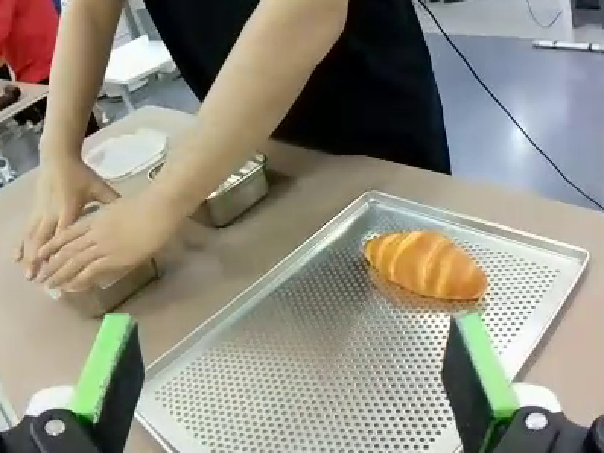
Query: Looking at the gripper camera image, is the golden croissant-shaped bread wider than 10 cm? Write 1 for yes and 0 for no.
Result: 0
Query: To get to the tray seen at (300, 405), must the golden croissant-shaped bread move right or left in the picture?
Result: left
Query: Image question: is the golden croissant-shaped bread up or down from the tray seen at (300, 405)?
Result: up
